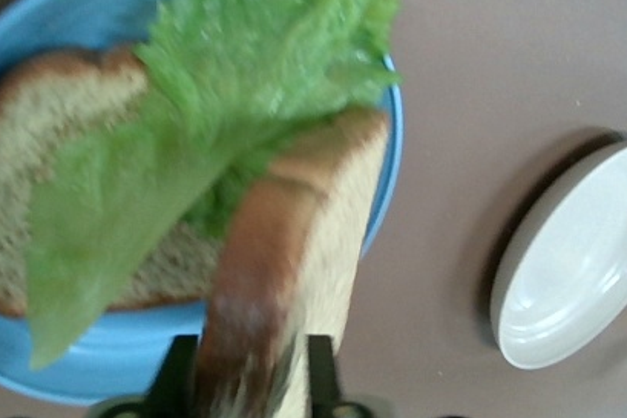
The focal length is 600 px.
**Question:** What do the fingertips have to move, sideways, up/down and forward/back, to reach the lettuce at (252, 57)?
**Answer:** 0.3 centimetres to the left / 8.9 centimetres up / 5.6 centimetres forward

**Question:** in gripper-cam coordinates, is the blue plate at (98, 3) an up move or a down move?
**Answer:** up

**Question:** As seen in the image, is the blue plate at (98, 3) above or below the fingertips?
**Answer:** above

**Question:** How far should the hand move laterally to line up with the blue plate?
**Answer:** 5.4 centimetres to the left

